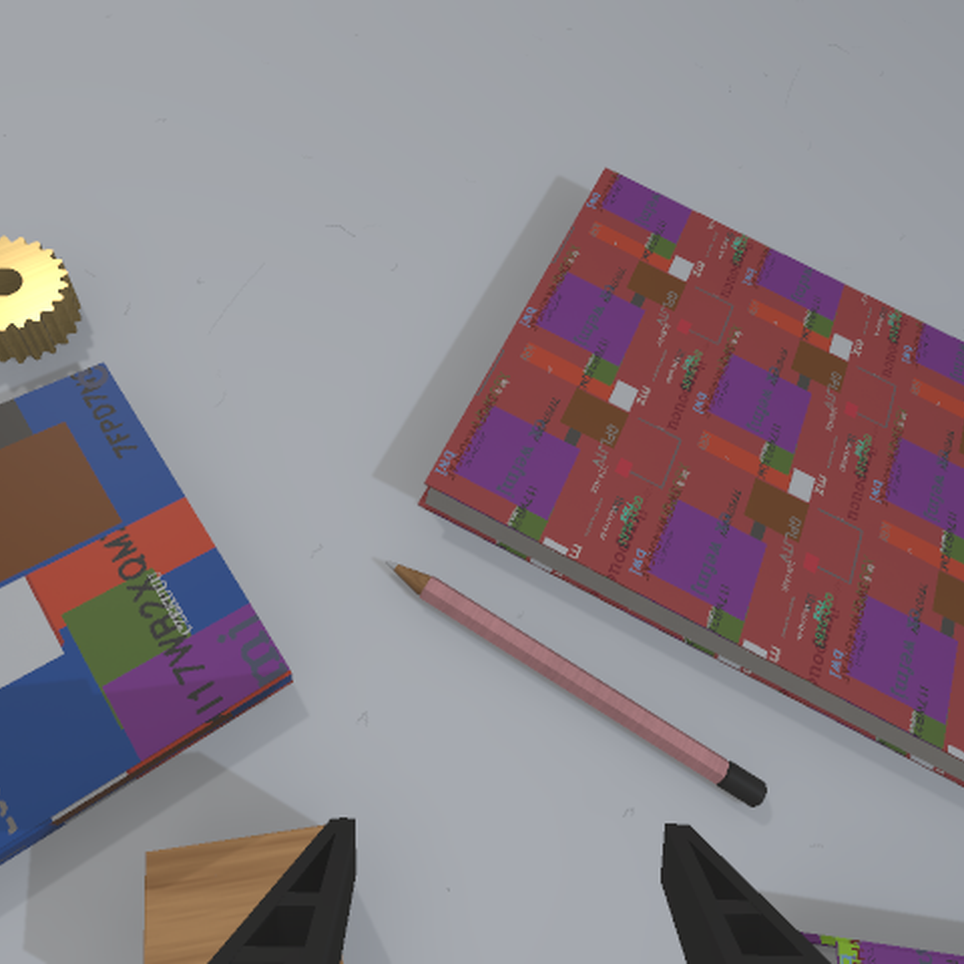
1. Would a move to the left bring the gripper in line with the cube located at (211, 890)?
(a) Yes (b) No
a
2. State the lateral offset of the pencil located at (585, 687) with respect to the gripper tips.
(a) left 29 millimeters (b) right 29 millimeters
b
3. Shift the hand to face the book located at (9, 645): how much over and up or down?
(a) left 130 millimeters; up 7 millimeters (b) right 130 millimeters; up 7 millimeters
a
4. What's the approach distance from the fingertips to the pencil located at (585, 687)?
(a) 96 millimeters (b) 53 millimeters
a
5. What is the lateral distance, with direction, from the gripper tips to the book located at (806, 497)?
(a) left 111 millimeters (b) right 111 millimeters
b
